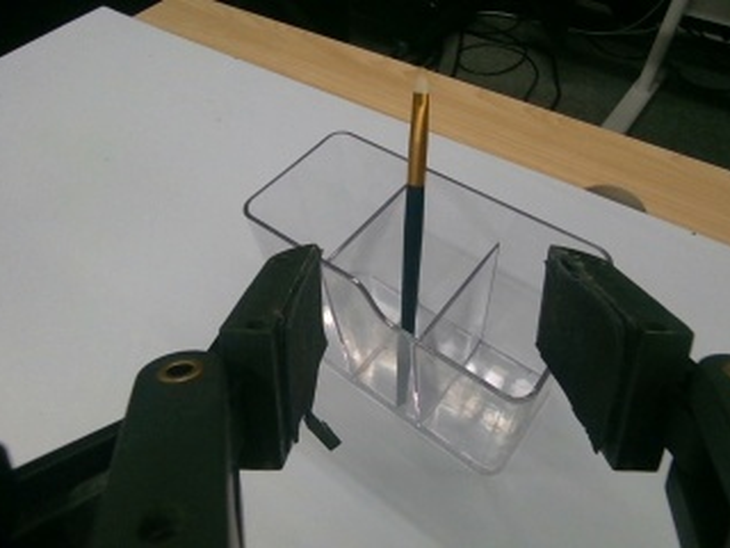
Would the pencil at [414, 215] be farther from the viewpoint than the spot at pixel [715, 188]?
Nope.
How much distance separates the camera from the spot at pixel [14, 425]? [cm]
About 26.3 centimeters.
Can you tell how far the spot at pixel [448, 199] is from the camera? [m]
About 0.202 meters.
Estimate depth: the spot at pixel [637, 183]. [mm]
About 355 millimeters.
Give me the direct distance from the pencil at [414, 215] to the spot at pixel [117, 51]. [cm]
About 42.2 centimeters.
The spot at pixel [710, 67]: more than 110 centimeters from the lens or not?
Yep.
